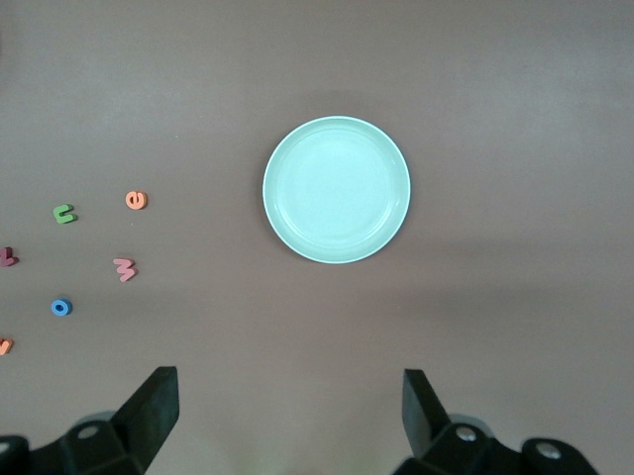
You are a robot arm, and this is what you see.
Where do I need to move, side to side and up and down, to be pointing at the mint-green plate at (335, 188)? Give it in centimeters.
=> right by 3.6 cm / up by 8.6 cm
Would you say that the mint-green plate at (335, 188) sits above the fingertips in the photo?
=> yes
